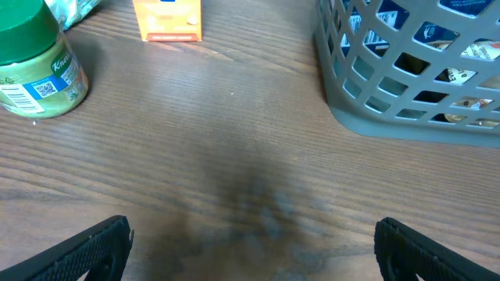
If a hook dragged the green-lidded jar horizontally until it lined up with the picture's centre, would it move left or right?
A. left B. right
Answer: B.
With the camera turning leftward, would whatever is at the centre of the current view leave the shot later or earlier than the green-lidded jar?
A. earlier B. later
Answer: A.
